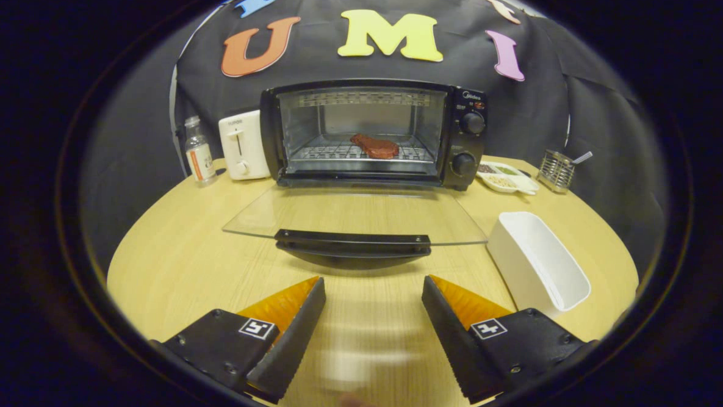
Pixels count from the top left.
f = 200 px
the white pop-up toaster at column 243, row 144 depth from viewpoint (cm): 31.0
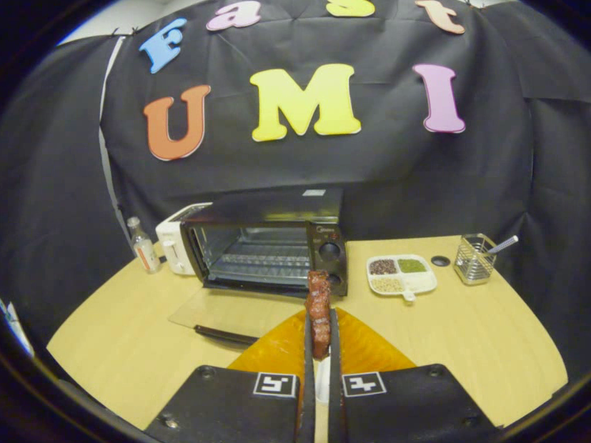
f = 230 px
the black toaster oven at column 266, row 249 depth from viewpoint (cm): 59.7
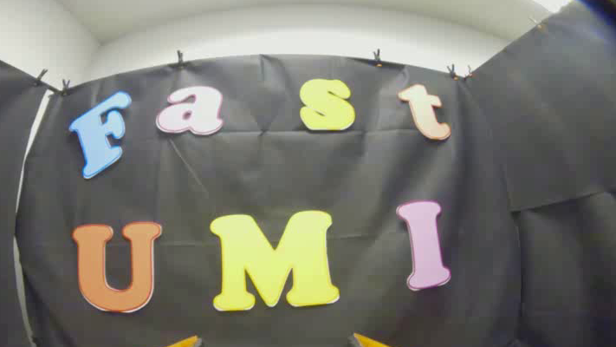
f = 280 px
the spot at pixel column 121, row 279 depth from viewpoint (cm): 61.5
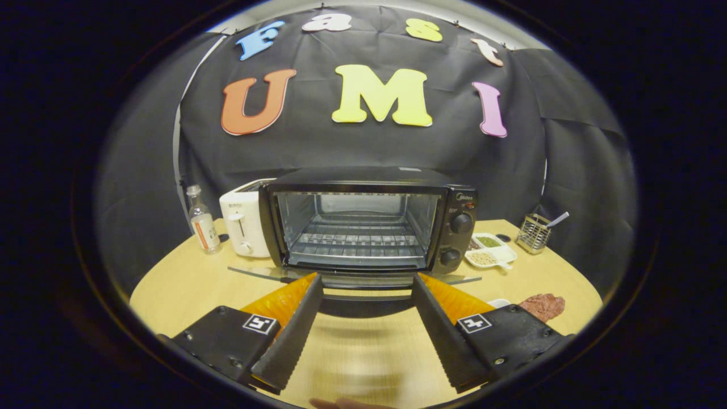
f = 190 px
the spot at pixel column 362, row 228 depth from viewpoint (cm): 42.6
